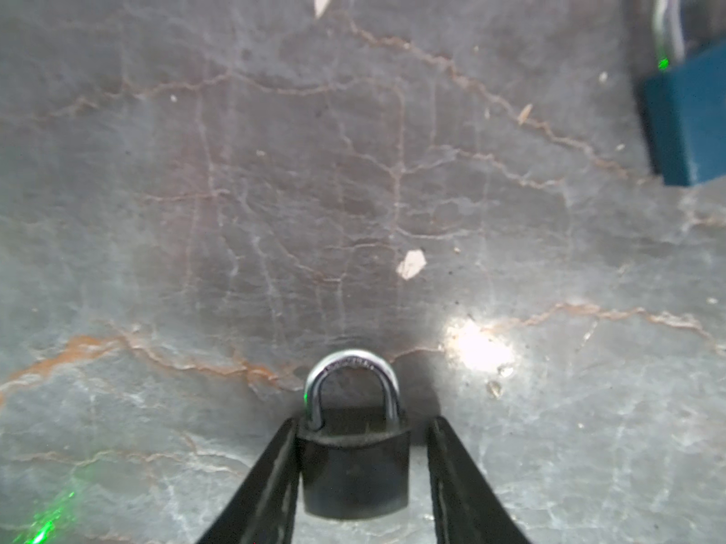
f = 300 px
**the dark padlock at <352, 443>, width
Use cm.**
~3.2cm

**How far off is the blue padlock at <718, 97> from whoever took this picture, in cm?**
~6.0cm

**From this vantage point, how far off is the dark padlock at <352, 443>, in cm?**
~8.2cm

**what is distance of the silver shackle at <349, 357> to the camera
Use cm.**
~8.7cm

**Could you tell me how far apart the silver shackle at <349, 357> and the dark padlock at <352, 443> really are, in cm?**
~2.1cm

